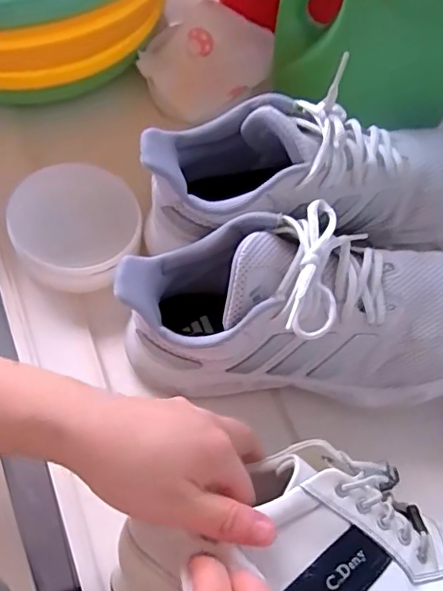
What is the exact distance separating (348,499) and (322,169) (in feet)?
0.659

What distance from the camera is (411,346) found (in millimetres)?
368

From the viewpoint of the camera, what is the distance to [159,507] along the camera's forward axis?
0.857 ft

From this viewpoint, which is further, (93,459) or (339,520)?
(339,520)

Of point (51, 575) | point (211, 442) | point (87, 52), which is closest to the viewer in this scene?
point (211, 442)

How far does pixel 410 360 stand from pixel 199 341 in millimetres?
146

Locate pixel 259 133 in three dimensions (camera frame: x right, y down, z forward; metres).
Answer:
(0.027, -0.106, 0.393)

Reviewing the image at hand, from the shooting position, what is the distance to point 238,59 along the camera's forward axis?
548 millimetres

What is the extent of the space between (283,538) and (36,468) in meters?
0.247

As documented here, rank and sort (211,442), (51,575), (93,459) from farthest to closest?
(51,575), (211,442), (93,459)

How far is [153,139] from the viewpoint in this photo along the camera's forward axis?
1.212 ft

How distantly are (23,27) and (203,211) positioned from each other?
183mm

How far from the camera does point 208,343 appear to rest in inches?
13.52

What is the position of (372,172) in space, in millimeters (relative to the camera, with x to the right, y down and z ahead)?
(99, -77, 374)

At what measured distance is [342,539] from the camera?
0.928ft

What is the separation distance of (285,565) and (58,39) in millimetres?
408

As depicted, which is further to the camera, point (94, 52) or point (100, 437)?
point (94, 52)

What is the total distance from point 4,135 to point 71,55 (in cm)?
12.8

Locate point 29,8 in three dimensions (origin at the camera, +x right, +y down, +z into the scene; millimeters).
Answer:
(-126, -184, 399)

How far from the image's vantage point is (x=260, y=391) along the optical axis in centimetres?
41.4

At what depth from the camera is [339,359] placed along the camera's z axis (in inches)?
14.48

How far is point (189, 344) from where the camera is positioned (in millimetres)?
347

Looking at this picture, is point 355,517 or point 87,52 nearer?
point 355,517
